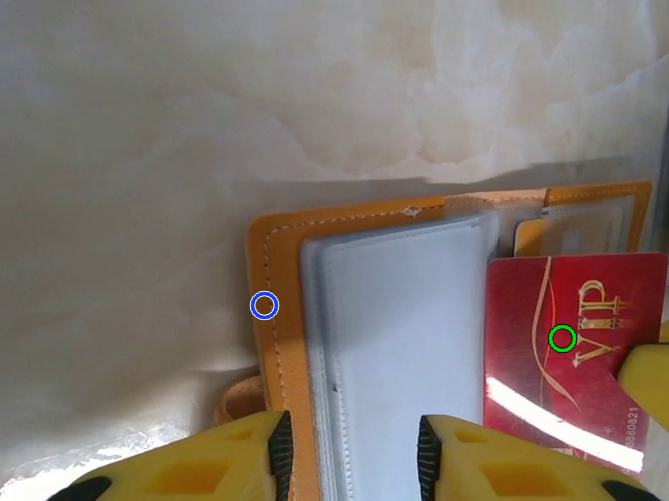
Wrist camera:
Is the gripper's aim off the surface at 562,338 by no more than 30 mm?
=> no
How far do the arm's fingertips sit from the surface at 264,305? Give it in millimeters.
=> Distance from the fingertips to the surface at 264,305: 35 mm.
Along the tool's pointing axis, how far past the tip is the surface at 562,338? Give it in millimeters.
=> Moving straight along its axis, the tool tip reaches the level of the surface at 562,338 after 49 mm.
